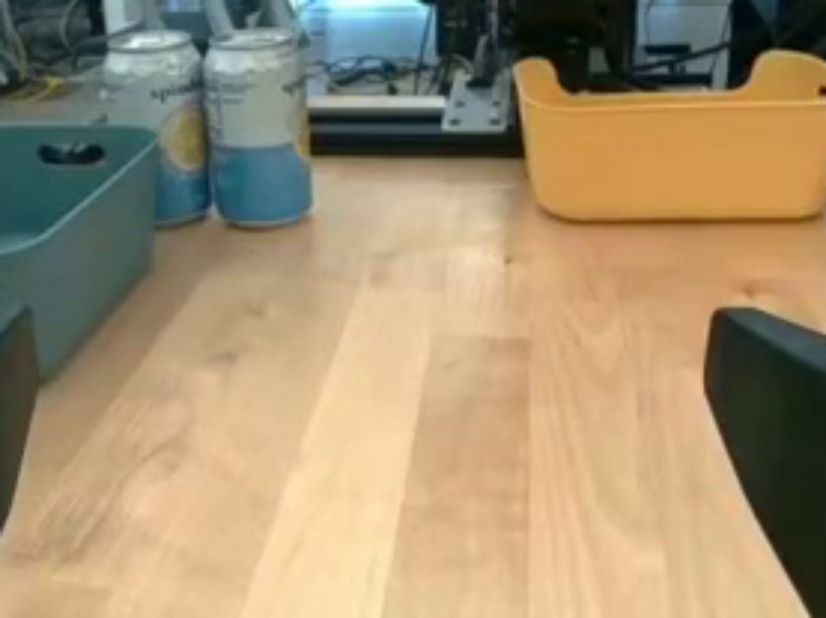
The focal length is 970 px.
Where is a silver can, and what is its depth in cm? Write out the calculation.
Location: (150, 82)
Edge pixels: (148, 31), (161, 221)
Span in the image = sqrt((161 - 148)^2 + (221 - 31)^2) = 190 px
Physical span: about 12.8 cm
Distance from the camera = focal length * physical span / span in the image = 970 * 12.8 / 190 = 65.3 cm
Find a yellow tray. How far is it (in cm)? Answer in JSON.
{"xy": [732, 153], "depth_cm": 58.5}
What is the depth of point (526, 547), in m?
0.350
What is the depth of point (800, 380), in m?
0.092
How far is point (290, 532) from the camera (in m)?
0.365
